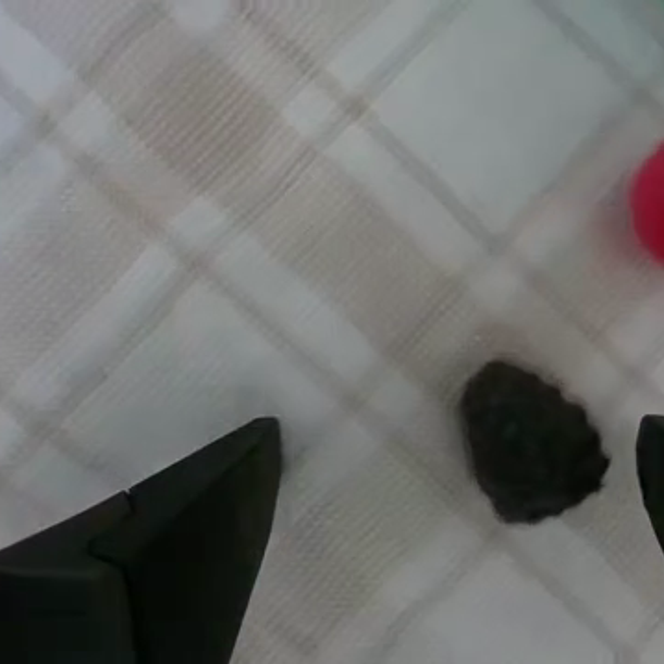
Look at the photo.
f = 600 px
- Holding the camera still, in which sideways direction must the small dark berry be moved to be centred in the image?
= left
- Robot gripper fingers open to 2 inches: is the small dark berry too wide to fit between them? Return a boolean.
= false
